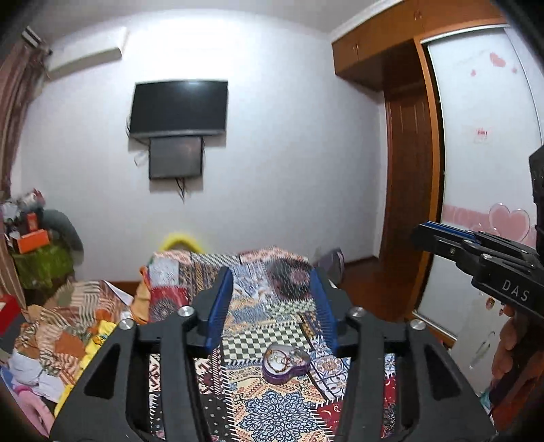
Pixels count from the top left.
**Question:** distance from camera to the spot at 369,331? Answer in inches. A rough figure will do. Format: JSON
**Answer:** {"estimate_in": 3}

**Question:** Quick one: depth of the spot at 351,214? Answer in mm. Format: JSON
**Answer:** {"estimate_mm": 2017}

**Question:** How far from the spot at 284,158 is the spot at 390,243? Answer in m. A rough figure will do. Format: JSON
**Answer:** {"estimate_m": 1.43}

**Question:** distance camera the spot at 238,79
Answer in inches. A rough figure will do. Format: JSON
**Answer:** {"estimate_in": 54}

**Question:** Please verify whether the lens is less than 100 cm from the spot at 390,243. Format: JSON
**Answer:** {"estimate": false}

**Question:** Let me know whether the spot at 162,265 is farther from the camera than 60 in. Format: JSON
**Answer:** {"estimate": false}

